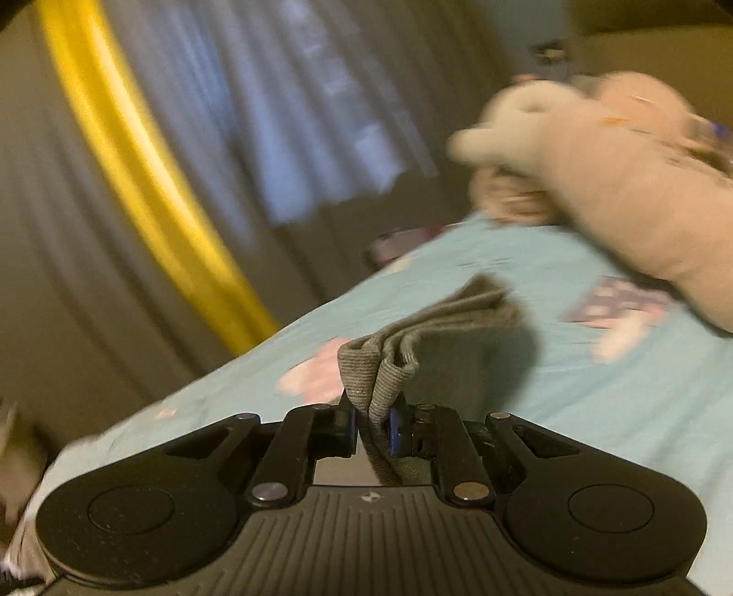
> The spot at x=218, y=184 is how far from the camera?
About 104.7 cm from the camera.
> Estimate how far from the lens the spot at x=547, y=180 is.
It's roughly 34.9 cm from the lens.
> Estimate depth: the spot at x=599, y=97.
Somewhere near 39.5 cm.
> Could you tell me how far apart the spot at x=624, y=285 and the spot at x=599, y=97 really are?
It's about 36.4 cm.
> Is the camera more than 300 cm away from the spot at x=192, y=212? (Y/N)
N.
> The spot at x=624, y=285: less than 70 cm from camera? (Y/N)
Y.
